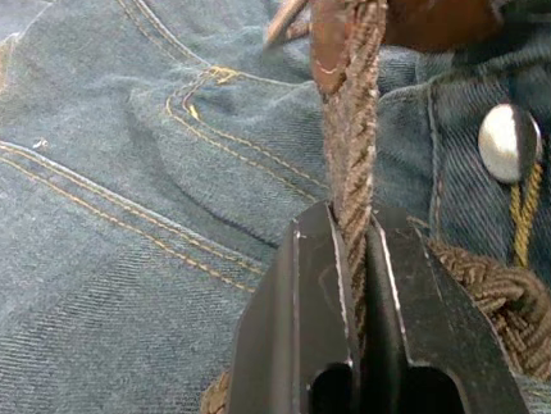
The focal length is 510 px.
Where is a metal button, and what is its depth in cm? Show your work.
Position in the image: (509, 142)
Edges: (484, 118), (532, 166)
Size in the image = sqrt((532 - 484)^2 + (166 - 118)^2) = 68 px
Actual size ≈ 1.6 cm
Depth = focal length * actual size / size in the image = 510 * 1.6 / 68 = 12.0 cm
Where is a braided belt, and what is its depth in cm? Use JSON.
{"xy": [505, 298], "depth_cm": 9.8}
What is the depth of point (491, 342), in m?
0.063
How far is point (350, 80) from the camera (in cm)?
7.2
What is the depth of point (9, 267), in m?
0.154
